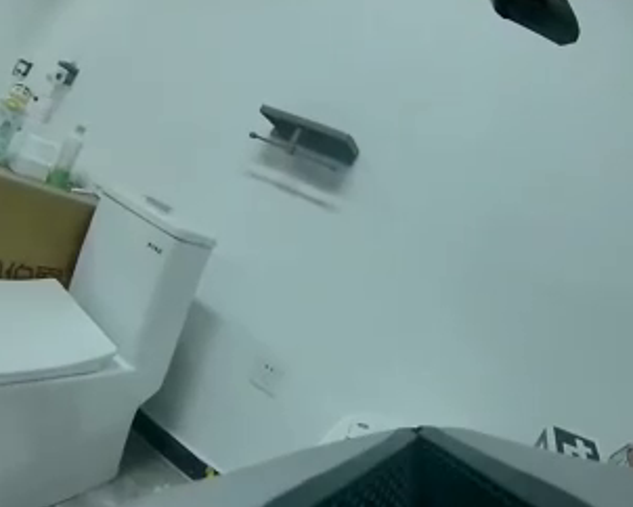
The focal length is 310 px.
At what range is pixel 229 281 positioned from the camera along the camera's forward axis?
938 mm

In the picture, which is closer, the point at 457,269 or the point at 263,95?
the point at 457,269

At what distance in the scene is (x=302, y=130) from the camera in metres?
0.858

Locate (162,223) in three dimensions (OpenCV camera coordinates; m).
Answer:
(-0.346, -0.069, 0.718)

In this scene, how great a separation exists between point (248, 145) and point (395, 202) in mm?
507

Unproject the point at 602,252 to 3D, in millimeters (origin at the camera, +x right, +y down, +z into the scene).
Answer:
(693, -13, 575)

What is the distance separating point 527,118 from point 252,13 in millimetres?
1118

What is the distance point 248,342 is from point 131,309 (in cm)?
31.3

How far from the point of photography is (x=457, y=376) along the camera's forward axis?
2.180 ft

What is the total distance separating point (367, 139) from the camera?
2.819 ft

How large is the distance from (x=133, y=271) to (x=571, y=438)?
0.860 m

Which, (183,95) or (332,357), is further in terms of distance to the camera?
(183,95)

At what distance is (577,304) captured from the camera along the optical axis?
1.908 feet

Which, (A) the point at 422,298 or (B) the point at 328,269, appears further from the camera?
(B) the point at 328,269

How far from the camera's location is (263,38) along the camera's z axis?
1094 millimetres

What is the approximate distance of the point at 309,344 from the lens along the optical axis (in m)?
0.816

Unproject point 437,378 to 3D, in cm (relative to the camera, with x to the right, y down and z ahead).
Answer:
(27.7, 30.1, 68.2)

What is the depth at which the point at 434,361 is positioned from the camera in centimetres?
69.1

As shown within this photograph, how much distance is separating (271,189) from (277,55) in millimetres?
512

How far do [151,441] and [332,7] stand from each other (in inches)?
63.30

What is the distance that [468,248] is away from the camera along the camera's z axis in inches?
27.88
